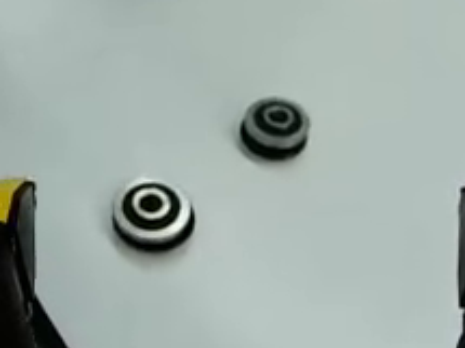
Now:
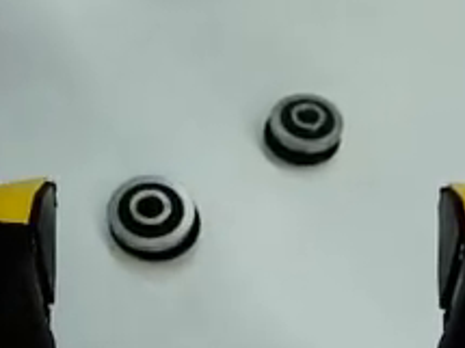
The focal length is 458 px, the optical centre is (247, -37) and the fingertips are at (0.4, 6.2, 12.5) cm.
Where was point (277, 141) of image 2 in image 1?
[253, 139]
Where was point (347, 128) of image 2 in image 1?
[313, 126]
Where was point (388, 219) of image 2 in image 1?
[359, 205]
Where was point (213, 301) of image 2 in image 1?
[211, 290]
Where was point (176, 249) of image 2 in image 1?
[174, 241]
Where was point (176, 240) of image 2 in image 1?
[174, 233]
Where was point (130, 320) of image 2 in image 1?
[140, 307]
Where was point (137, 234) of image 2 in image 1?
[139, 227]
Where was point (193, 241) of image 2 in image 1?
[189, 233]
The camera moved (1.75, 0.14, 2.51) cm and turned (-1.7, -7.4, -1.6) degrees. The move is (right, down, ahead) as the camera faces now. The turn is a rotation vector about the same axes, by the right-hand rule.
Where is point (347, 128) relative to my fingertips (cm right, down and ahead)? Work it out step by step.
Match in image 1: (313, 126)
Lens distortion: too large to triangulate
Depth by eye ≈ 26.2 cm
Right of the camera ≈ 6.1 cm
Down from the camera ≈ 10.1 cm
From the fingertips = (right, down, depth) - fingertips = (6.1, 10.1, 26.2) - (0.4, 6.2, 12.5) = (5.7, 3.9, 13.7) cm
Between the fingers? no
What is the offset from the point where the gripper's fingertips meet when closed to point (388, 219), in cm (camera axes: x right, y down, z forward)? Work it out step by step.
Match in image 1: (359, 205)
Lens distortion: too large to triangulate
Depth by eye ≈ 20.6 cm
Right of the camera ≈ 7.4 cm
Down from the camera ≈ 13.5 cm
From the fingertips = (right, down, depth) - fingertips = (7.4, 13.5, 20.6) - (0.4, 6.2, 12.5) = (7.0, 7.3, 8.1) cm
Between the fingers? no
